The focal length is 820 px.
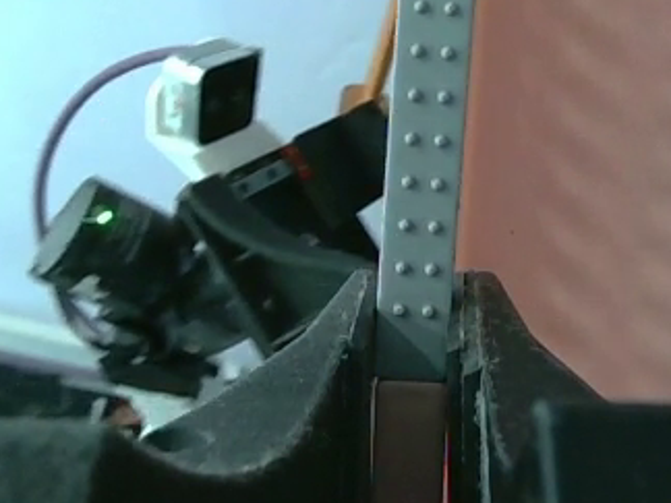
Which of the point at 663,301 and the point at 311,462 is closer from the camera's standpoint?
the point at 311,462

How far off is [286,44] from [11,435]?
0.79 metres

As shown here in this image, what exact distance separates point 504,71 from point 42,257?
29.8cm

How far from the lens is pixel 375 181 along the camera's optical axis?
0.43 m

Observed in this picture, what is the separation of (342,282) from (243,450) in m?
0.27

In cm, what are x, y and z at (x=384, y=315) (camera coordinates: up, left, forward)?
(-0.9, -0.7, 12.3)

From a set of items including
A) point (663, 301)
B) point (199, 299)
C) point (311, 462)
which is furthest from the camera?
point (199, 299)

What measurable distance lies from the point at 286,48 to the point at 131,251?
432 millimetres

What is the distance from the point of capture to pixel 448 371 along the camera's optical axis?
0.401 feet

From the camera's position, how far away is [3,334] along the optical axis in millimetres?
962

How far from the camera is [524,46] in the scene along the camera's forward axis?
19.9 centimetres

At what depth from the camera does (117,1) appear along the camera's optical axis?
2.643ft

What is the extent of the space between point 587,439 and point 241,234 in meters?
0.32

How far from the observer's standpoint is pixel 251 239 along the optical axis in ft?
1.15

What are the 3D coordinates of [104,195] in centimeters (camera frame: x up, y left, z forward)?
(2.8, 11.0, 41.6)

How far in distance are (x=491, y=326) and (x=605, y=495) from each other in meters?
0.08

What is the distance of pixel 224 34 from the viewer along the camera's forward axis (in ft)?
2.65

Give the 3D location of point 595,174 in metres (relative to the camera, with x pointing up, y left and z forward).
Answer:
(0.019, -0.066, 0.200)

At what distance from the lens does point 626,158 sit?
199 mm

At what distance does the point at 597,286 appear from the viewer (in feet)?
0.67

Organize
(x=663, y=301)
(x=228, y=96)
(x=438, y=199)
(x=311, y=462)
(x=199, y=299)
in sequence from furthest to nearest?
(x=199, y=299) > (x=228, y=96) > (x=663, y=301) > (x=438, y=199) > (x=311, y=462)

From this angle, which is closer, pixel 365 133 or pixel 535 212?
pixel 535 212
